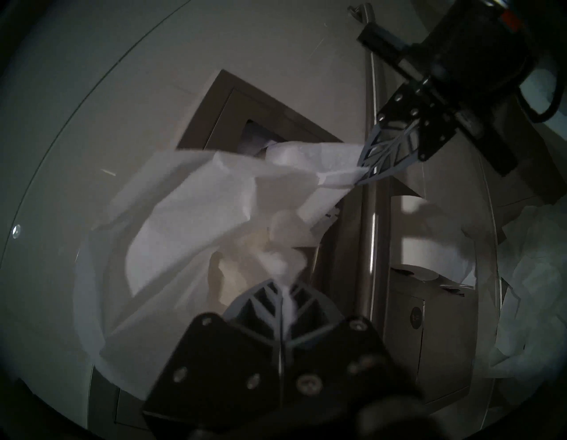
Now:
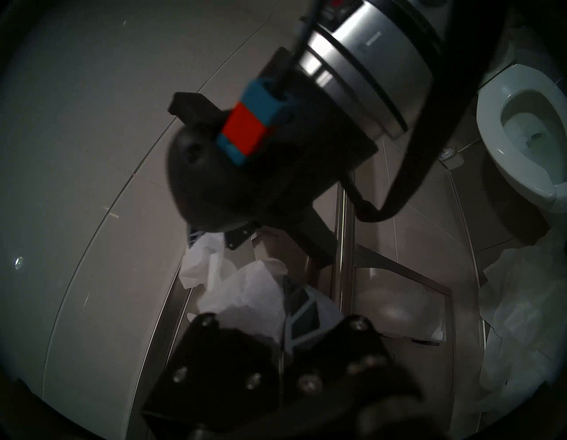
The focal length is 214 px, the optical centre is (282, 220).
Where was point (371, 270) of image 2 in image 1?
[405, 199]
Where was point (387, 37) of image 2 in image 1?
moved
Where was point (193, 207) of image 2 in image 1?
moved
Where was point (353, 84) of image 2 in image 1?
moved
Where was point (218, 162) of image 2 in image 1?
moved
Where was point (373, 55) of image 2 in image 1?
moved
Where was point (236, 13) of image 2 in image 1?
out of view
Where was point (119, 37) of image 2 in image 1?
out of view
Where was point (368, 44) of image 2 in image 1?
moved
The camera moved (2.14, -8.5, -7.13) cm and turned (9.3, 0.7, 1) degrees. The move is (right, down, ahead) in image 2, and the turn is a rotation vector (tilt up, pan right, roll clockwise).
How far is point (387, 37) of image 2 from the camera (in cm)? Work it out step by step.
Same point in image 1: it moved, so can't triangulate
Estimated depth ≈ 5.8 cm
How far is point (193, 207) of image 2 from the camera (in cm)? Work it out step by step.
Same point in image 1: it moved, so can't triangulate
Estimated depth ≈ 6.3 cm
